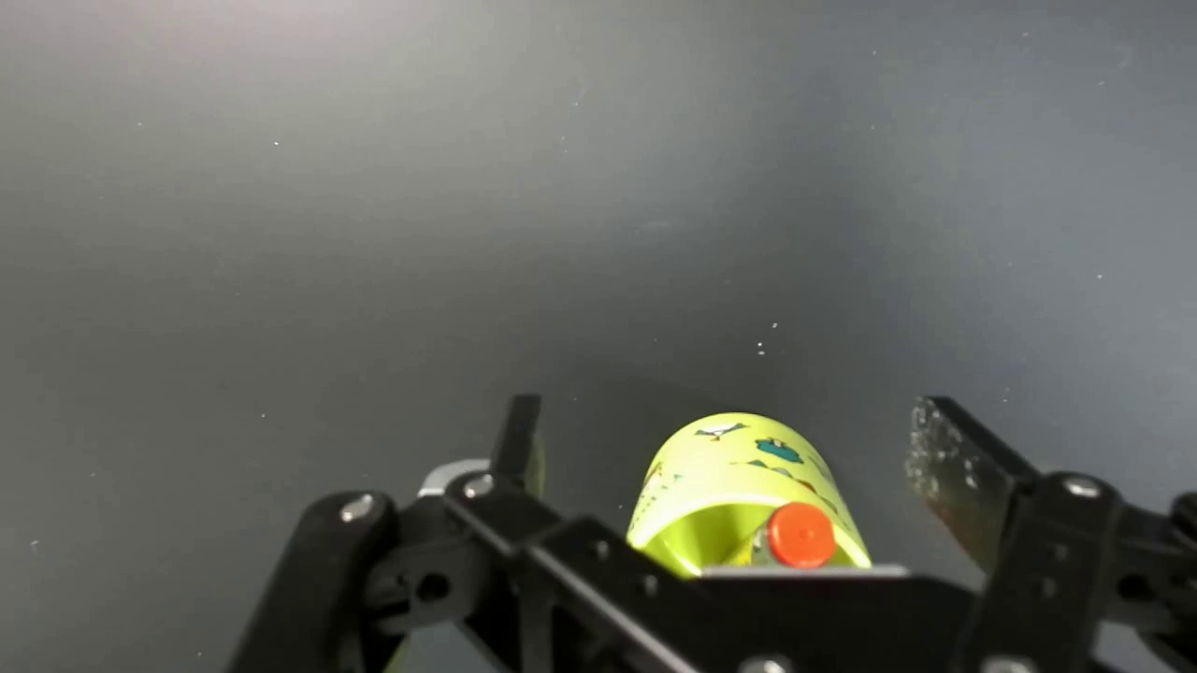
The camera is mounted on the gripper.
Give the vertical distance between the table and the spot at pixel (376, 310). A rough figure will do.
It's 0 cm up.
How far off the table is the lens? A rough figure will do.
It's 30 cm up.
